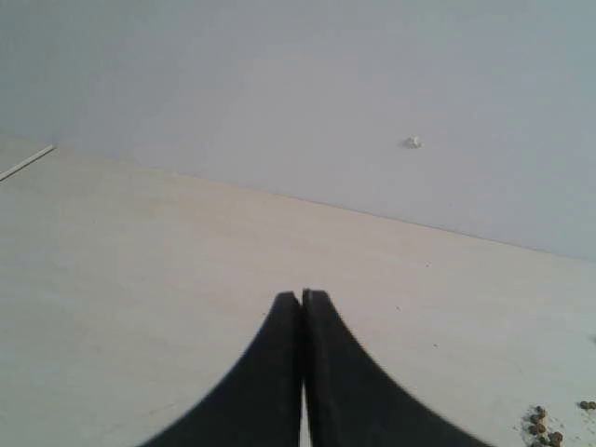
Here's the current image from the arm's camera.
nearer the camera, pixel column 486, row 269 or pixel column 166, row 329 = Pixel column 166, row 329
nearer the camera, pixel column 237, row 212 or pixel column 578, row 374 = Pixel column 578, row 374
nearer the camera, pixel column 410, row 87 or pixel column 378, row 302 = Pixel column 378, row 302
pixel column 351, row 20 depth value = 21.8 inches
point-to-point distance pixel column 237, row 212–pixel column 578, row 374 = 16.9 inches
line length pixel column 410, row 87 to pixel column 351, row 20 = 4.4 inches
